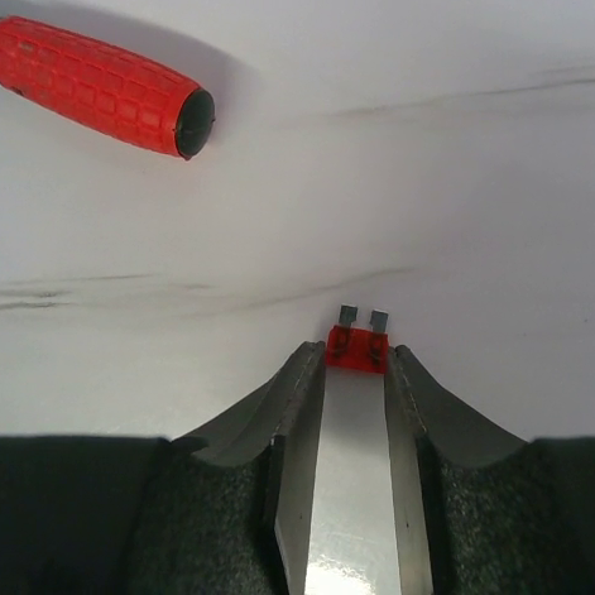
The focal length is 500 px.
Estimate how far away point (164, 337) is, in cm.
14.9
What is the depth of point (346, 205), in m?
0.147
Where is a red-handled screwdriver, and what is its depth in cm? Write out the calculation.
Position in the image: (109, 89)
Opposite edges: (64, 115), (94, 39)
Apparent size = √((94 - 64)² + (115 - 39)²) = 82 px
Real size ≈ 2.1 cm
Depth = focal length · real size / apparent size = 500 · 2.1 / 82 = 12.8 cm
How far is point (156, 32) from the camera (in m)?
0.141
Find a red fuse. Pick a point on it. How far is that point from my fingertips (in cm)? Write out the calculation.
Where the fingertips would meet: pixel (344, 355), depth ≈ 14.9 cm
Red fuse: pixel (353, 348), depth ≈ 14.8 cm
Forward = object depth - fingertip depth = 14.8 - 14.9 = -0.1 cm
Right of the fingertips ≈ 0.2 cm
Down from the fingertips ≈ -0.2 cm
Straight-line distance = √(forward² + right² + down²) = √((-0.1)² + 0.2² + (-0.2)²) = 0.3 cm
